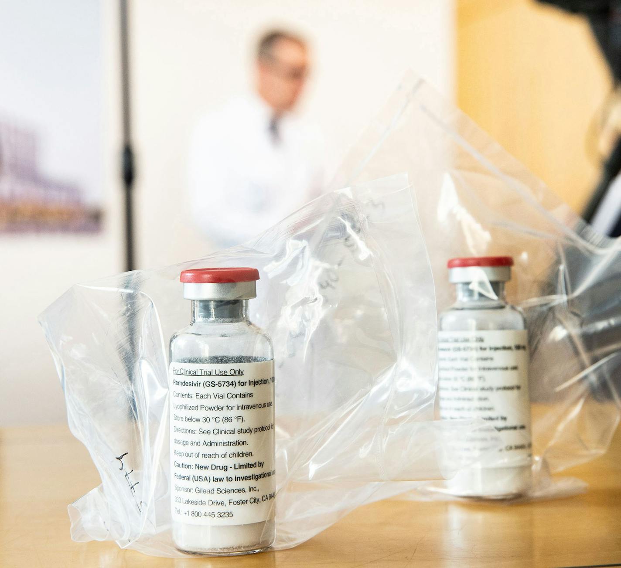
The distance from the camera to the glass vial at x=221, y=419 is 305 millimetres.
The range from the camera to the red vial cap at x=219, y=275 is 307 millimetres.
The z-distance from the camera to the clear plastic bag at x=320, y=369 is 352 millimetres.
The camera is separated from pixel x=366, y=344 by 343 millimetres.
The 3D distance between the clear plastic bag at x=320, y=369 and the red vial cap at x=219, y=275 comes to 62 millimetres.
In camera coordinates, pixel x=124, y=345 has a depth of 332 millimetres.
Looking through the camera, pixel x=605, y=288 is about 405 millimetres away.
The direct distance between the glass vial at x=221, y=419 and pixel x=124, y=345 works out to 46 millimetres.
